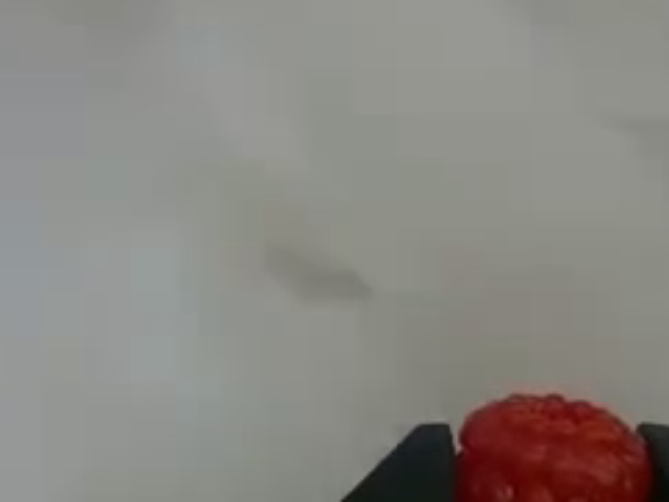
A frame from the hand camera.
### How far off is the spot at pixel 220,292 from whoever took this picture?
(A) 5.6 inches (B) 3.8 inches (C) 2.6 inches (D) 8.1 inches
(A) 5.6 inches

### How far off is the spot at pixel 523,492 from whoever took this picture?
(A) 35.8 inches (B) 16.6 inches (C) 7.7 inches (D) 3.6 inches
(D) 3.6 inches

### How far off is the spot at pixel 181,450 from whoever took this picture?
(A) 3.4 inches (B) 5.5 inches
(B) 5.5 inches

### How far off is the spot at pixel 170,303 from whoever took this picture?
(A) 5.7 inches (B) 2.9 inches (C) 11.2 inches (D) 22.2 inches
(A) 5.7 inches

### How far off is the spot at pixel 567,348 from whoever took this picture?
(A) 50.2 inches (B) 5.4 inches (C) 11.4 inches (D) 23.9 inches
(B) 5.4 inches

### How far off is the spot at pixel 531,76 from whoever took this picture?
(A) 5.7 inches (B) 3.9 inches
(A) 5.7 inches

